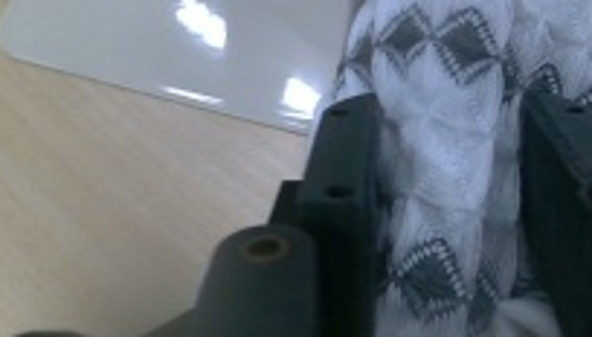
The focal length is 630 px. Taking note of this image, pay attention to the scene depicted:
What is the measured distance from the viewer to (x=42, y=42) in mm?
152

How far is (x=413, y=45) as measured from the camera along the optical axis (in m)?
0.092

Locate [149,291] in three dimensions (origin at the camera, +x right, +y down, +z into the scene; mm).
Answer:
(-26, 23, 126)

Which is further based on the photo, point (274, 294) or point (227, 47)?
point (227, 47)

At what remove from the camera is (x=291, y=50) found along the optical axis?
0.138 metres

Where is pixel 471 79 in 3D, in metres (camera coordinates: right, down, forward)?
(0.025, -0.013, 0.088)

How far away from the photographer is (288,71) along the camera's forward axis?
0.136 metres

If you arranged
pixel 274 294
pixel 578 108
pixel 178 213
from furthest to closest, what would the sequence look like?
pixel 178 213 > pixel 578 108 > pixel 274 294

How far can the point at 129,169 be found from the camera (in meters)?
0.136

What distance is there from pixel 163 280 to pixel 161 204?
0.049 feet

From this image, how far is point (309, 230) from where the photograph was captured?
0.073m

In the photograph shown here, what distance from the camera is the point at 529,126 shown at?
0.285 feet

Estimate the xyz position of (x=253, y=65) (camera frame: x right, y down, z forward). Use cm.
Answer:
(-0.9, -2.2, 13.8)

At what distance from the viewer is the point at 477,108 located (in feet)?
0.286

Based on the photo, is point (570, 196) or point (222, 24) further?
point (222, 24)

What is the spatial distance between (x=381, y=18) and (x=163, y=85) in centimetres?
6.1

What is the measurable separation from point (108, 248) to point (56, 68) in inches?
1.77

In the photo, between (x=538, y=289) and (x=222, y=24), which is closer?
(x=538, y=289)

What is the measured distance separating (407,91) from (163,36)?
0.240ft

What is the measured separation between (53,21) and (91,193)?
0.148 feet

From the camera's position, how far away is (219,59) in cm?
14.1

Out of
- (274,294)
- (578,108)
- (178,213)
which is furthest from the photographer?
(178,213)
